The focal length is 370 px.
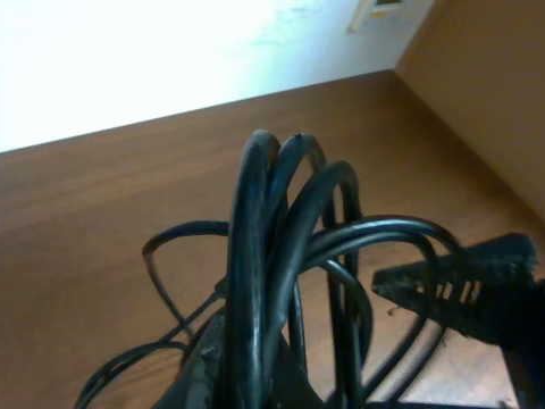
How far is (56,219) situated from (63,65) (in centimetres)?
22.5

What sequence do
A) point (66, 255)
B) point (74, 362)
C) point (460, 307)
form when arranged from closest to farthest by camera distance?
point (460, 307) < point (74, 362) < point (66, 255)

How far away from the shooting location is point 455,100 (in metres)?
0.892

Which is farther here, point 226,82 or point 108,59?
point 226,82

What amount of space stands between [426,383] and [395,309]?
0.358 ft

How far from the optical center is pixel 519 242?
194 millimetres

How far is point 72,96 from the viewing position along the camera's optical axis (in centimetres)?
55.7

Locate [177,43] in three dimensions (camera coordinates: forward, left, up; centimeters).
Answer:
(58.6, 15.4, 25.9)

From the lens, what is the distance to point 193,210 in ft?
1.961

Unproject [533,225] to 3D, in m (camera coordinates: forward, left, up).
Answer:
(0.784, -0.534, -0.043)

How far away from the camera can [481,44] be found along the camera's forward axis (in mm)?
814

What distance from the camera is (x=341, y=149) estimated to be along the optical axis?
769 millimetres

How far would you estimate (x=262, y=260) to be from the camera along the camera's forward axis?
0.257ft

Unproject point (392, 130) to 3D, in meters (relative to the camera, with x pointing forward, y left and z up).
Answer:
(0.848, -0.268, 0.168)

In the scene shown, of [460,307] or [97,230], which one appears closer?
[460,307]

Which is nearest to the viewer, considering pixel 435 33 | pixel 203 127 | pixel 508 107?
pixel 203 127

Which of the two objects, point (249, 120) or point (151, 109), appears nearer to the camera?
point (151, 109)

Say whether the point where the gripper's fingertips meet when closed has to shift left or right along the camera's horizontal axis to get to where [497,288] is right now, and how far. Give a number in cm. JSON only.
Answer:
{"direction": "right", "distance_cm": 12.4}

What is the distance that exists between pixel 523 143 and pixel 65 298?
902mm

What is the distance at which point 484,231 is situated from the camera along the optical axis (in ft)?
2.428

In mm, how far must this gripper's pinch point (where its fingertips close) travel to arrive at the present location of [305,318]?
472

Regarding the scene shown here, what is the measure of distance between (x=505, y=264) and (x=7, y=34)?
572mm

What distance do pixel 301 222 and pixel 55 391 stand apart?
470 mm

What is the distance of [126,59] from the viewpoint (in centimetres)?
55.9

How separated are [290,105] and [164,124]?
0.279 metres

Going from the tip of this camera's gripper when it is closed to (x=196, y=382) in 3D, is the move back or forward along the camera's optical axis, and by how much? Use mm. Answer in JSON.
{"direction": "back", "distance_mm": 34}

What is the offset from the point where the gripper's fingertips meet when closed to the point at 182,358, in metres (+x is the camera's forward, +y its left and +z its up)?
(0.371, 0.110, -0.164)
